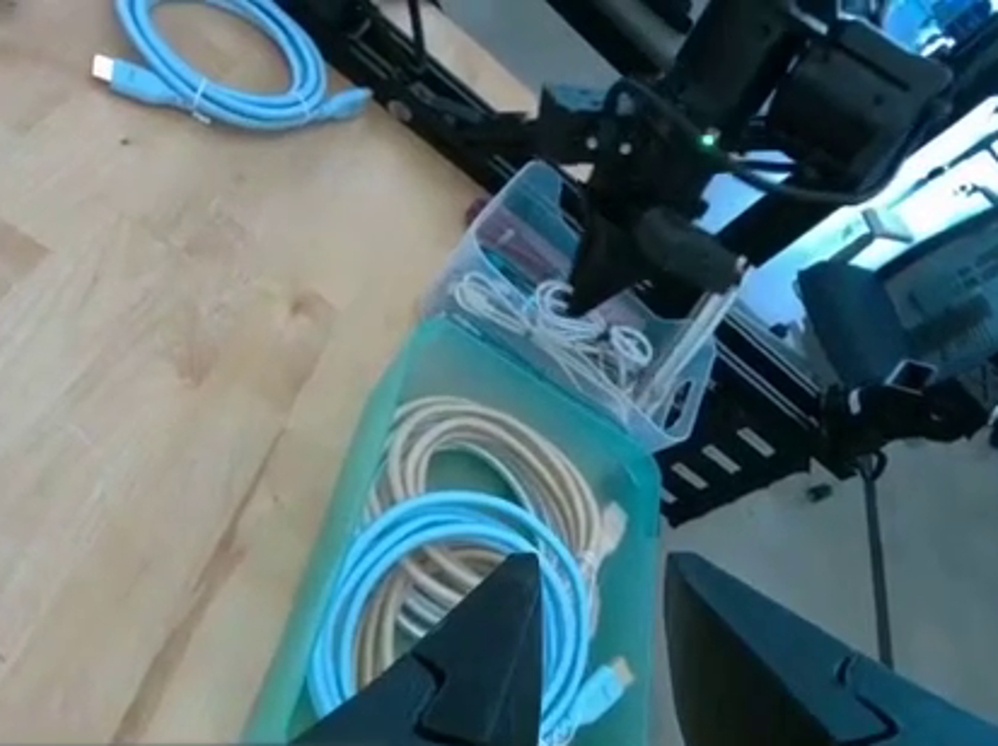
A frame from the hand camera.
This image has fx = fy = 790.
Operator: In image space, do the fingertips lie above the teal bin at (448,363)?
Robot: No.
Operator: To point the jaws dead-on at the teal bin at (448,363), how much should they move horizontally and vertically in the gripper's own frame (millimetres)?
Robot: Aligning the claw with the teal bin at (448,363) in the gripper frame takes 58 mm to the left and 60 mm down.
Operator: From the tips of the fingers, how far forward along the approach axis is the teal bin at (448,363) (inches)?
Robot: Close to 14.2 in.
